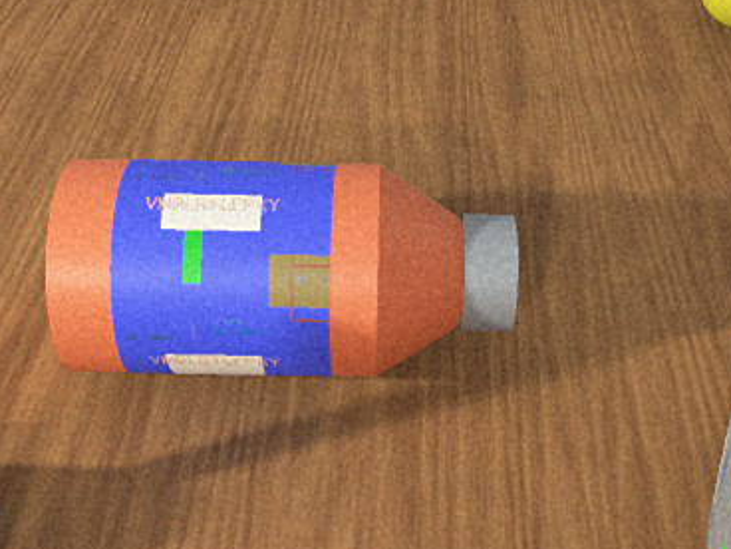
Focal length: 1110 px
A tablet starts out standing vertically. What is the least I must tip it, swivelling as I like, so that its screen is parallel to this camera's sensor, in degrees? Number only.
38
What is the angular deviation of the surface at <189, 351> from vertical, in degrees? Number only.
11
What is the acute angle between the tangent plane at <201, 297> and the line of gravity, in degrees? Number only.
23
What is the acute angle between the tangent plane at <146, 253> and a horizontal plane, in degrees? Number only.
46
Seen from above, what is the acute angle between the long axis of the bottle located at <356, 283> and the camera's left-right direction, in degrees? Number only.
1
